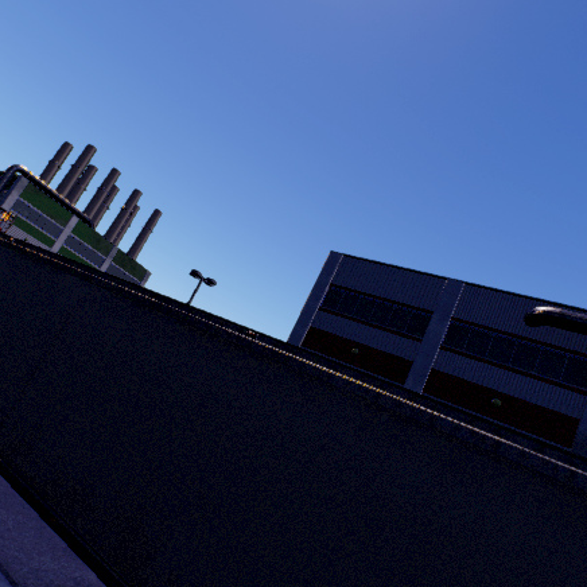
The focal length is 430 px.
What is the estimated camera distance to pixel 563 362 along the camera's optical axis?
2276 centimetres

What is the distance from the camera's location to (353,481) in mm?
3671

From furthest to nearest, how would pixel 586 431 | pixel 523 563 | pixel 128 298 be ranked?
pixel 586 431, pixel 128 298, pixel 523 563

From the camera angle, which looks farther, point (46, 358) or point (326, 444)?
point (46, 358)

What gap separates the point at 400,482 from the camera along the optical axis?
354 centimetres

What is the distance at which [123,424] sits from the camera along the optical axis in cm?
477

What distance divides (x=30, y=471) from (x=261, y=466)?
3077 millimetres

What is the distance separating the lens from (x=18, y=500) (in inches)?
290

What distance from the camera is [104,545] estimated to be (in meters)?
4.20

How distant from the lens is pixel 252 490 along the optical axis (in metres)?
3.93

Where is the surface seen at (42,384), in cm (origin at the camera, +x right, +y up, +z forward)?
(-337, -123, 553)

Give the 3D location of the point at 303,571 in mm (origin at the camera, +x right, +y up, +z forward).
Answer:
(72, -2282, 3496)

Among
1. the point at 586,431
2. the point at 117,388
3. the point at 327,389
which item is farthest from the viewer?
the point at 586,431

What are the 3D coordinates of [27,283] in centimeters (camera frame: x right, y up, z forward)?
(-428, 15, 664)

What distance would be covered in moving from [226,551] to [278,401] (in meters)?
1.38

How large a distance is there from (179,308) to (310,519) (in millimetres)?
2836

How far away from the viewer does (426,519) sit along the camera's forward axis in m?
3.37

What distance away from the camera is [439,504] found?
339 centimetres

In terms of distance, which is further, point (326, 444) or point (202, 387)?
point (202, 387)

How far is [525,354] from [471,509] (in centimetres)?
2299

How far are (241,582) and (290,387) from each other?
67.6 inches

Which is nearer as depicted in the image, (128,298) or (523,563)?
(523,563)

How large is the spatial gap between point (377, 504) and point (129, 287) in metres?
4.11
